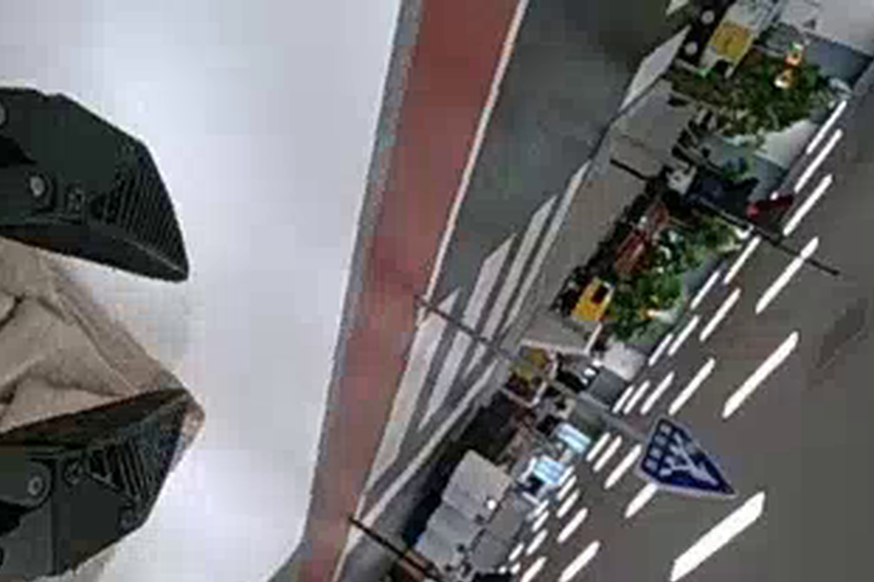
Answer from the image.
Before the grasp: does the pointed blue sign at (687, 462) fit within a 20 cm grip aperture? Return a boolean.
False
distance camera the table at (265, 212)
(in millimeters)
Roughly 413 mm
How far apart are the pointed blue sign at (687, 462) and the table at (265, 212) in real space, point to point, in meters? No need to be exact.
Roughly 3.28 m
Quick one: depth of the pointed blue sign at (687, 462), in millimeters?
Roughly 3169 mm
